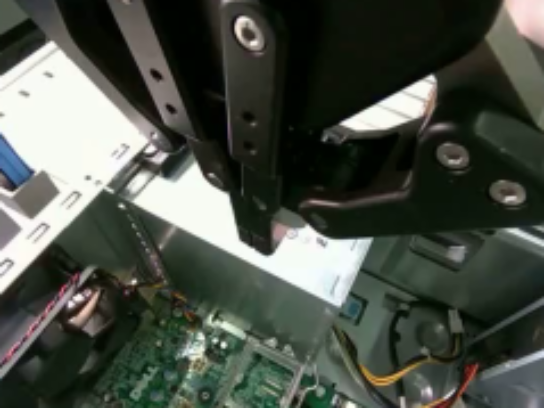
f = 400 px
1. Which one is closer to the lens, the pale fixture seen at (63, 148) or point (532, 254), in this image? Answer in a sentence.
Looking at the pale fixture seen at (63, 148) and point (532, 254), what sits nearer the lens is point (532, 254).
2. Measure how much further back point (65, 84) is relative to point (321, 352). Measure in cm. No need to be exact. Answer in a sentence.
The front-to-back separation from point (321, 352) back to point (65, 84) is 18 cm.
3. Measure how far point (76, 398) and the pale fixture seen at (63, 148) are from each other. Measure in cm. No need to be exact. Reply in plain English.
Straight-line distance, point (76, 398) to the pale fixture seen at (63, 148): 29 cm.
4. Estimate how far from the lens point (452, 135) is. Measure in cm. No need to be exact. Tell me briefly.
Point (452, 135) sits 7 cm from the camera.
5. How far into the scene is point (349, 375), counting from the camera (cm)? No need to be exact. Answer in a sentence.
Judging by eye, point (349, 375) is 32 cm from the camera.
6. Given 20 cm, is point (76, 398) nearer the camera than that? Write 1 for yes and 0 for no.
0
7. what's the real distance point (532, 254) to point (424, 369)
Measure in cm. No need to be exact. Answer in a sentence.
Measured point to point, point (532, 254) and point (424, 369) are 14 cm apart.
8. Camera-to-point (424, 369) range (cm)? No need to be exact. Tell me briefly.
Point (424, 369) lies at roughly 32 cm from the camera.
